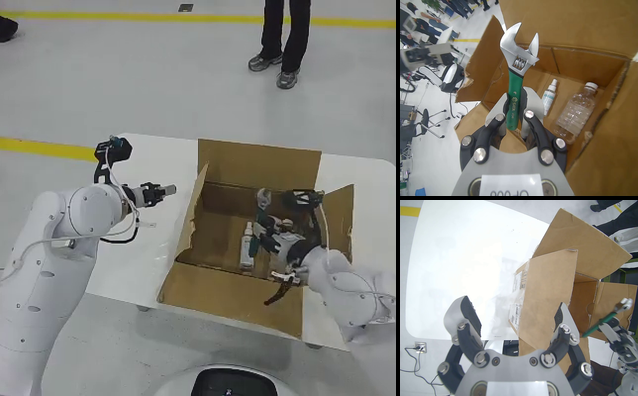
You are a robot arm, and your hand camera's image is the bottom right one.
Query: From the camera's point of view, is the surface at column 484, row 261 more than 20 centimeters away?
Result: Yep.
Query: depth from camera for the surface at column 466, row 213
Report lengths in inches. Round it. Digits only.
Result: 13
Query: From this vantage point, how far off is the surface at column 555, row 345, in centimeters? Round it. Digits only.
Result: 7
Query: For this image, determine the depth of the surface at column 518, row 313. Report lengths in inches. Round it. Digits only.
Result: 11
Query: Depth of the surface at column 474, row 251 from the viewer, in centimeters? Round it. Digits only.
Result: 35
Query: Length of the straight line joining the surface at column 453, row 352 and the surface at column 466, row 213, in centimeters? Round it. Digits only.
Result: 49
